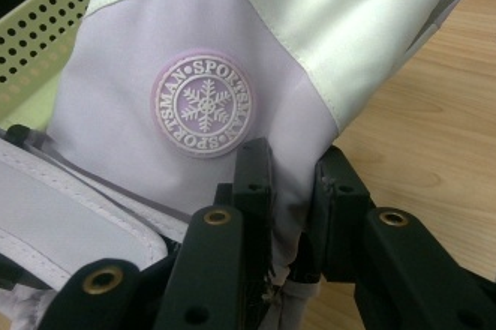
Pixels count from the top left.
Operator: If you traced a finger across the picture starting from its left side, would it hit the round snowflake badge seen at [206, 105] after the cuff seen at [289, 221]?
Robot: no
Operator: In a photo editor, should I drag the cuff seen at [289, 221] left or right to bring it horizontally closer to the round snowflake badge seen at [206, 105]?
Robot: left
